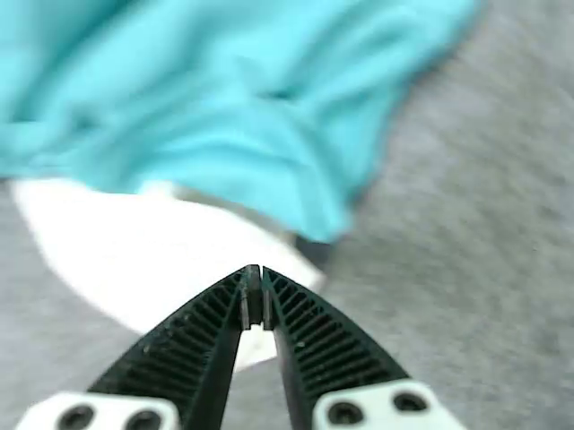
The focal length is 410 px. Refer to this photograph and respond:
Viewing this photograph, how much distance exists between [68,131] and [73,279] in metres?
0.064

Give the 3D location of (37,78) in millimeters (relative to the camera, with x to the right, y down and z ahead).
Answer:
(-95, -52, 163)

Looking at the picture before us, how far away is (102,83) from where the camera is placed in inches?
6.22

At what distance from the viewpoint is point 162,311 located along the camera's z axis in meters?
0.175

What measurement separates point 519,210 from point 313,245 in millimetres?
86

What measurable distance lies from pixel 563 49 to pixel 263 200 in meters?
0.132

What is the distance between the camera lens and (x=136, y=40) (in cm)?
15.5

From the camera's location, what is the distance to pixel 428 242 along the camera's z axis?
0.171 meters

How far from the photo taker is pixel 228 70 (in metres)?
0.159

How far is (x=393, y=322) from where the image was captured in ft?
0.580

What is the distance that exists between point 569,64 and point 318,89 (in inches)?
3.88

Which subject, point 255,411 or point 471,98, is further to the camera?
point 255,411

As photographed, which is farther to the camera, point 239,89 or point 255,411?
point 255,411

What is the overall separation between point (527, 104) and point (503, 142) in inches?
0.68

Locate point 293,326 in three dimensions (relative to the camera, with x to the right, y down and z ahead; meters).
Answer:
(0.004, 0.028, 0.099)

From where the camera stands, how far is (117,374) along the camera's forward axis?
84mm

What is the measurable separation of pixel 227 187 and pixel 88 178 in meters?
0.056

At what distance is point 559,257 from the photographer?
6.74 inches

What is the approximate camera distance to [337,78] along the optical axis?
161mm

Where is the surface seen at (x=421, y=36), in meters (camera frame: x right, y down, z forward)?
(0.055, -0.067, 0.158)
